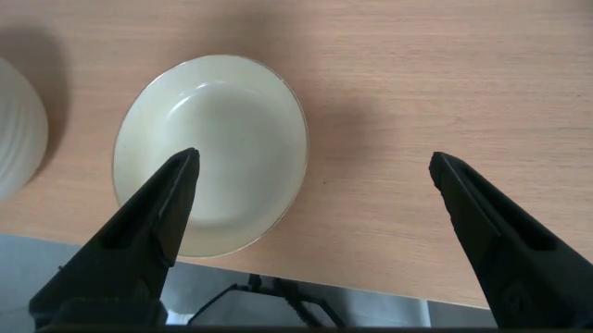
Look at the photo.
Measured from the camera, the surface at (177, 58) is 275 mm away.
